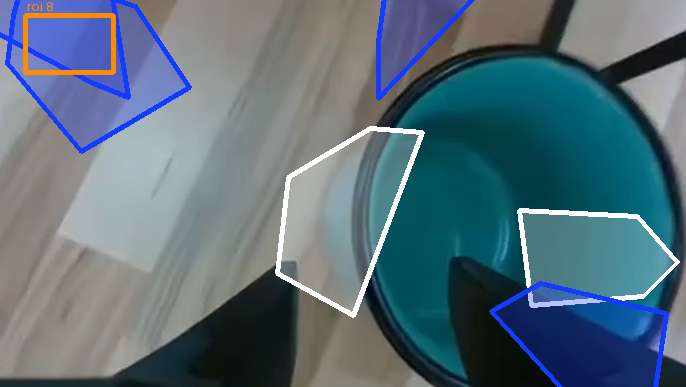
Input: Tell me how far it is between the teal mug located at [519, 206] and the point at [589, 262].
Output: Going straight from the teal mug located at [519, 206] to the point at [589, 262] covers 0.044 meters.
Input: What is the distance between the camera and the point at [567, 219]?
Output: From the viewpoint of this photo, the point at [567, 219] is 0.212 meters away.
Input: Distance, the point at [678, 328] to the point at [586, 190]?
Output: The distance of the point at [678, 328] from the point at [586, 190] is about 0.140 meters.
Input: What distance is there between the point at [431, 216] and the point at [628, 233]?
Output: The 3D distance between the point at [431, 216] and the point at [628, 233] comes to 0.084 meters.
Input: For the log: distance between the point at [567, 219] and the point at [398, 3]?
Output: The segment joining the point at [567, 219] and the point at [398, 3] has a length of 0.135 meters.
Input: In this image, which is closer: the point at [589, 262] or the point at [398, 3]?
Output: Measured from the camera, the closer of the point at [589, 262] and the point at [398, 3] is the point at [589, 262].
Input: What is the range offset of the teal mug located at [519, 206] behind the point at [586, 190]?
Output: Depth-wise, the teal mug located at [519, 206] exceeds the point at [586, 190] by 0.035 meters.
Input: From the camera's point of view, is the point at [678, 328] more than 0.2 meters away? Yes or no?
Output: Yes.
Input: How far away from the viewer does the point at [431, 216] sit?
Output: The camera's distance to the point at [431, 216] comes out to 0.241 meters.
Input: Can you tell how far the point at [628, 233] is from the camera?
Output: As far as I can tell, the point at [628, 233] is 0.187 meters from the camera.
